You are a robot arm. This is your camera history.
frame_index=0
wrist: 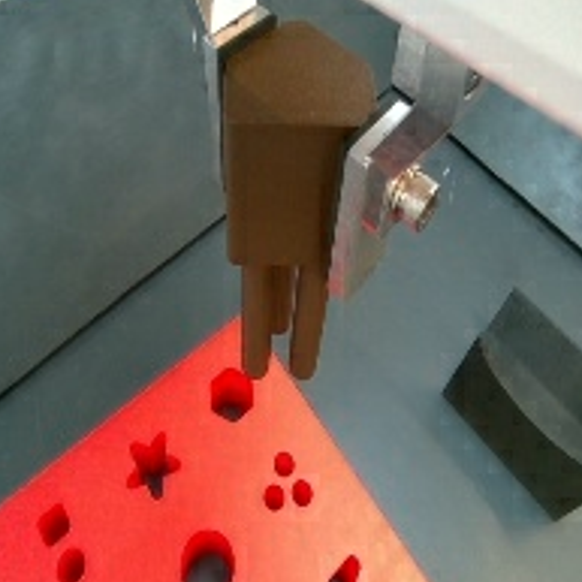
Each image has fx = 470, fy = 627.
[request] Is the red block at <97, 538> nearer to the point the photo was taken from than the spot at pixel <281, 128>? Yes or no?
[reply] No
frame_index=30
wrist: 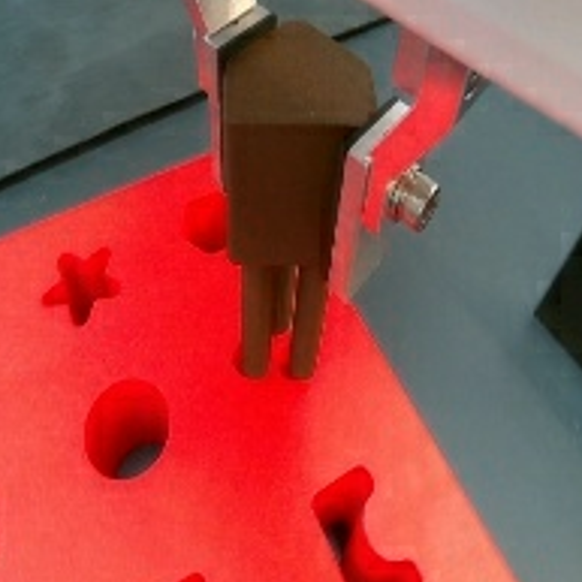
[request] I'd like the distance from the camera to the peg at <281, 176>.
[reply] 0.127 m
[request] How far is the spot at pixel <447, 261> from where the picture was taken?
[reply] 0.316 m
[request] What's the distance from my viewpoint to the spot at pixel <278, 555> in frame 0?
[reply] 0.310 m
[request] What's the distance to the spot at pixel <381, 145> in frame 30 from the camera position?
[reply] 0.110 m
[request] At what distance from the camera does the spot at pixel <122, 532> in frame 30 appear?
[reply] 0.171 m
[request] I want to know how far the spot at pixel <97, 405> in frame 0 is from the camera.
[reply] 0.391 m
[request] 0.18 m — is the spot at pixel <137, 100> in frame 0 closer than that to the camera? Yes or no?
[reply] No
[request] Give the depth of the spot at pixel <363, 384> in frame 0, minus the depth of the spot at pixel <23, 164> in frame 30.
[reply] 0.111 m
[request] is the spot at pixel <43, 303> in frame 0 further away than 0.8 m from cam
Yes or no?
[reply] No
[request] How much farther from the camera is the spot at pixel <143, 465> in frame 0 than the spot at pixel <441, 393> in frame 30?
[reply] 0.075 m
